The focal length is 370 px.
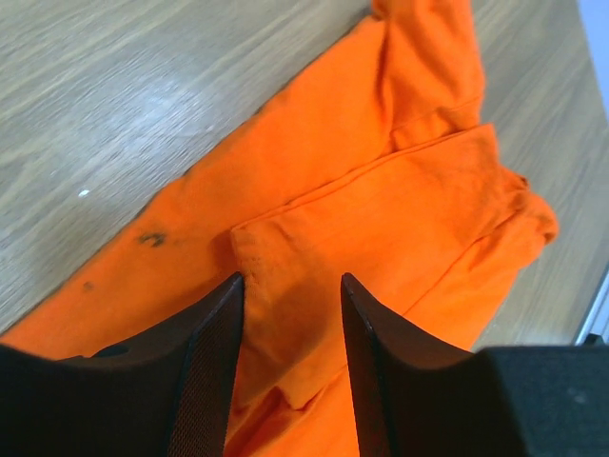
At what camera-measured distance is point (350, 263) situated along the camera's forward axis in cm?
18.1

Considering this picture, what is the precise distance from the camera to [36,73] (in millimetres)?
126

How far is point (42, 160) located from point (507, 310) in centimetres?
31.9

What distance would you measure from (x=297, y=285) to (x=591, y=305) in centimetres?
38.4

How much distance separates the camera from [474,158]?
19.9cm

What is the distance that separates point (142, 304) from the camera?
13.7cm

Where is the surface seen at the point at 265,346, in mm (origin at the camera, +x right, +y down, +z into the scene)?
(-18, 47, 155)

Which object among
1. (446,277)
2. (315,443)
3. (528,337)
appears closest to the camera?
(315,443)

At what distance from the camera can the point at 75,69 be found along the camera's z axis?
0.432 feet

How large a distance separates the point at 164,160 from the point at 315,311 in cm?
9.1

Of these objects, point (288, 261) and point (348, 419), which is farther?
point (348, 419)

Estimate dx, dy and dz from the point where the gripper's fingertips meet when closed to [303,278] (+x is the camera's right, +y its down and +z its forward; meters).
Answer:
(0.005, 0.001, 0.016)

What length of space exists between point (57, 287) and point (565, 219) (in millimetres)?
400

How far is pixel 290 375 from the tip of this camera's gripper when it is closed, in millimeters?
46

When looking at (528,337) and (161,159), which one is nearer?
(161,159)

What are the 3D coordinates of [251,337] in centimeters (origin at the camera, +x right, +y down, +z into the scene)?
(-2.3, 4.3, 15.2)

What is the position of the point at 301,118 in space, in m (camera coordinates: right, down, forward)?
(-0.003, -0.051, 0.166)

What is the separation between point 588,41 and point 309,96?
351 millimetres

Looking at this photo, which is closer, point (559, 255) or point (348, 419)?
point (348, 419)

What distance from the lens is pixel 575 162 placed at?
1.157 feet

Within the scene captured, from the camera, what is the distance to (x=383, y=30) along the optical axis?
17.8 cm

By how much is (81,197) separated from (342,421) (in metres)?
0.170

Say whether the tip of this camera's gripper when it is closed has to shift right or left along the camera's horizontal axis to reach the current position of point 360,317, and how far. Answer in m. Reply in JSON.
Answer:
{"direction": "right", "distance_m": 0.020}

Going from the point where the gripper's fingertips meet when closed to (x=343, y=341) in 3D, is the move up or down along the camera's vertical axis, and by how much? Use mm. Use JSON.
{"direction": "down", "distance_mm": 34}

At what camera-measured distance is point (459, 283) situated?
24.9cm

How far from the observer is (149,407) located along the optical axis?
0.057 m

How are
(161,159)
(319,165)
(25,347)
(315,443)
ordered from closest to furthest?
(25,347)
(161,159)
(319,165)
(315,443)
